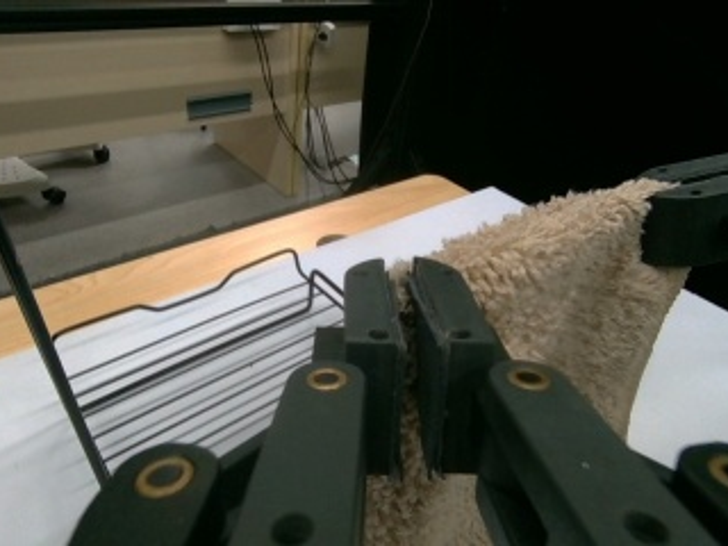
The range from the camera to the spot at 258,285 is 453 mm.
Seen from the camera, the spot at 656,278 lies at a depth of 156 mm.
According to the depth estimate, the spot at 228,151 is 2079 mm from the camera.
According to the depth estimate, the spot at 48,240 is 1451 mm from the camera.
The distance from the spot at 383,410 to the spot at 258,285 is 387 mm.
